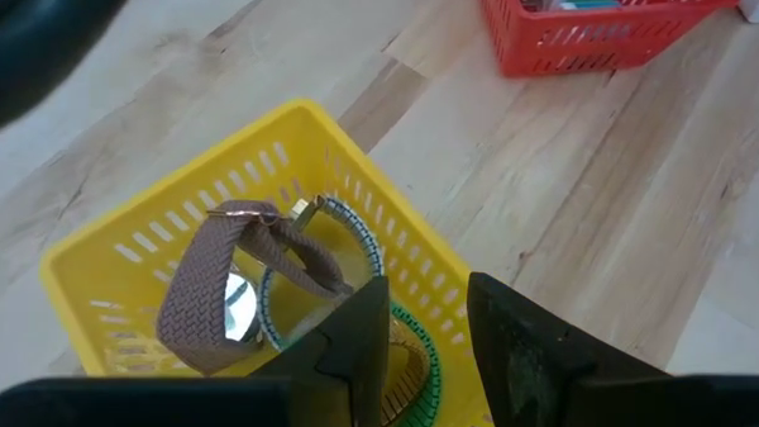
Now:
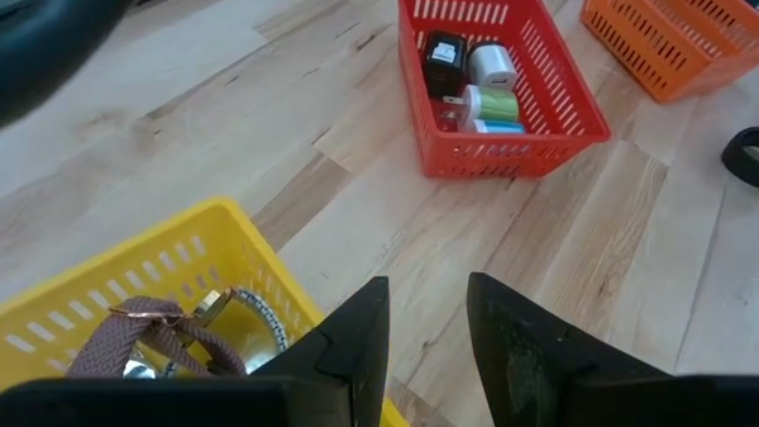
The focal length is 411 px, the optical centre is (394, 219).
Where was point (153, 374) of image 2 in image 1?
[250, 286]
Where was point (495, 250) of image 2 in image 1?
[595, 152]
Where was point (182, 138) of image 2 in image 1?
[249, 55]
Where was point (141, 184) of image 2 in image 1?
[214, 104]
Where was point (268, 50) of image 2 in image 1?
out of view
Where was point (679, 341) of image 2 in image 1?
out of view
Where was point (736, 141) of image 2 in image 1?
out of view
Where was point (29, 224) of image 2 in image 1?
[118, 150]
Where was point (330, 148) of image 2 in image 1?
[403, 54]
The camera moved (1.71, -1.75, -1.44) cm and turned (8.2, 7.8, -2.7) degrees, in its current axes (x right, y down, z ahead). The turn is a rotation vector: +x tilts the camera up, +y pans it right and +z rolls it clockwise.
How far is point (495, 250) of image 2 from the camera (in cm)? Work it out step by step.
Same point in image 1: (595, 152)
Lens distortion: small
Corrected for the turn = (595, 152) rotated by (-8.2, -7.8, 2.7) degrees = (529, 221)
Parallax in x = 529 − 495 = 34 px
Pixels from centre = 529 − 394 = 135 px
Depth = (focal length × move right − pixels from centre × move ahead) / parallax = (411 × 1.71 − 135 × (-1.44)) / 34 = (702.81 − (-194.4)) / 34 = 897.21 / 34 = 26.4 cm
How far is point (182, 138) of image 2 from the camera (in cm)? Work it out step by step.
Same point in image 1: (249, 55)
Lens distortion: small
Corrected for the turn = (249, 55) rotated by (-8.2, -7.8, 2.7) degrees = (198, 105)
Parallax in y = 105 − 138 = -33 px
Pixels from centre = 105 − 219 = -114 px
Depth = (focal length × move down − pixels from centre × move ahead) / parallax = (411 × (-1.75) − (-114) × (-1.44)) / (-33) = (-719.25 − 164.16) / (-33) = -883.41 / (-33) = 26.8 cm
